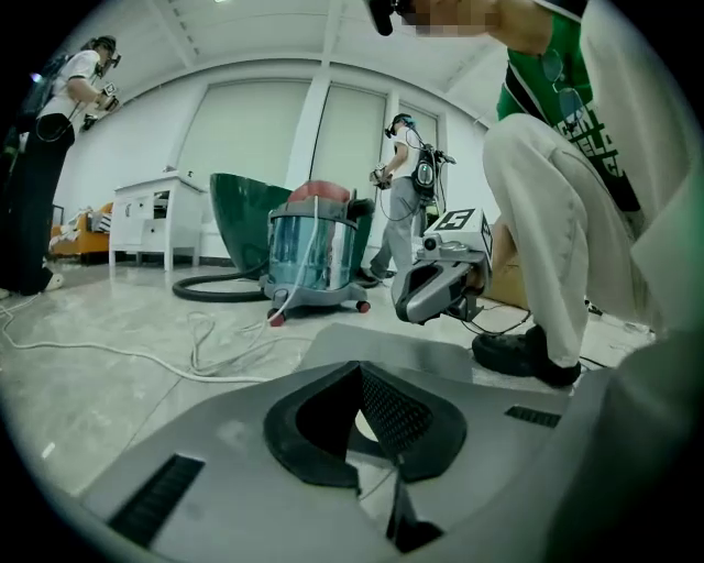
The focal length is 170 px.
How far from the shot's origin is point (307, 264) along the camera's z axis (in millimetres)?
496

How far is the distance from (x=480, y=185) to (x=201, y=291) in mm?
3189

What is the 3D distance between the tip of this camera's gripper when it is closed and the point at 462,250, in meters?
0.18

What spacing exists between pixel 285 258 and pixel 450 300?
46.5 centimetres

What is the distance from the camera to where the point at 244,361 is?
10.50 inches

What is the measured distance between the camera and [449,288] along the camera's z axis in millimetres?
171

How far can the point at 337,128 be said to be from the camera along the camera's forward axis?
162.5 centimetres

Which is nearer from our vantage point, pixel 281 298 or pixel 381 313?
pixel 281 298

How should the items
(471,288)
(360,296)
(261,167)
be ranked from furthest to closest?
(261,167) > (360,296) > (471,288)

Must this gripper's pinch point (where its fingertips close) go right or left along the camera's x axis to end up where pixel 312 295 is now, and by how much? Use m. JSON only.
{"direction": "left", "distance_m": 0.136}

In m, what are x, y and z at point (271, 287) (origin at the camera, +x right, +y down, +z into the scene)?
(-0.277, 0.023, 0.517)

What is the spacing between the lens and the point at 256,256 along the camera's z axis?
932mm

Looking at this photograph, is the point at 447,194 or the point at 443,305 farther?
the point at 447,194

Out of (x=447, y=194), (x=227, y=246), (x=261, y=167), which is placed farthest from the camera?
(x=447, y=194)

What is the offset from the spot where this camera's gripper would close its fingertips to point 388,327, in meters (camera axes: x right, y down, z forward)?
(0.104, 0.102, 0.426)

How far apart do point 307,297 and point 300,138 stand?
1.85m

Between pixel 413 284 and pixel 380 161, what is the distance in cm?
219.1

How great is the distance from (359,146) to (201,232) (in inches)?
80.19

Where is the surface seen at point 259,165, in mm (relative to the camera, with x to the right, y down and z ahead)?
(-1071, -1288, 1492)

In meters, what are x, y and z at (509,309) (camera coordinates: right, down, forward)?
(1.096, 0.207, 0.921)

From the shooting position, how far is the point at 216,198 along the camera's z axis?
781 millimetres

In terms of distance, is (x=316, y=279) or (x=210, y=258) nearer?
(x=316, y=279)

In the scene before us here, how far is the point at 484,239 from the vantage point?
180mm

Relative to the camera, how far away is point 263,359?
0.29 m

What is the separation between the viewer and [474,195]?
193.7 cm

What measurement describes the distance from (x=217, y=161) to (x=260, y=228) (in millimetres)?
1578

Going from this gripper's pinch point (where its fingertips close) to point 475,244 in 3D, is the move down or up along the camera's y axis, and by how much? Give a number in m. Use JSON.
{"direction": "up", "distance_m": 0.100}
